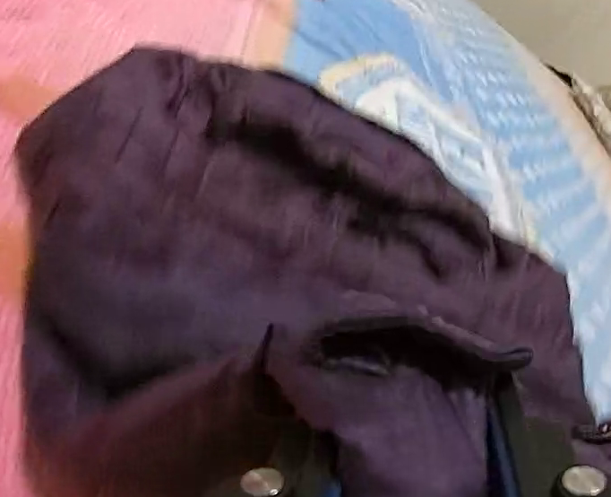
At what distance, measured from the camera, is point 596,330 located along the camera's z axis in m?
0.61

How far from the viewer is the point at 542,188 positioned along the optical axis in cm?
78.6

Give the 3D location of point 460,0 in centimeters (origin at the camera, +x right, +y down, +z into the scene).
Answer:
(37.5, -64.1, 127.5)

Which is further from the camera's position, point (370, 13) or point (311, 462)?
point (370, 13)

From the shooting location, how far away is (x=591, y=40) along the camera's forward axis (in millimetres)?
2031

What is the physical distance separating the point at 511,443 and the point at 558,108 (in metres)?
1.36

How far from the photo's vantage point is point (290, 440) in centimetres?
8.9

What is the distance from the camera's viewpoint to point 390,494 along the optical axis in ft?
0.27

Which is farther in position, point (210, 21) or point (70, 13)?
point (210, 21)

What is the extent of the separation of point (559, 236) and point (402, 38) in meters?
0.38

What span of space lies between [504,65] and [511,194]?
577mm

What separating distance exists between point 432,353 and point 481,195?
558 millimetres

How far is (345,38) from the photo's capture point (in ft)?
2.11

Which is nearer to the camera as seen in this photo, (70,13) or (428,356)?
(428,356)

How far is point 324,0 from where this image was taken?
2.234 feet

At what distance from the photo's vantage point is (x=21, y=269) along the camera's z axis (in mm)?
237

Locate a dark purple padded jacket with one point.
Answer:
(260, 211)

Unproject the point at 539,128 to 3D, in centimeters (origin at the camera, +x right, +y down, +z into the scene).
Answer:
(44.9, -23.5, 98.4)
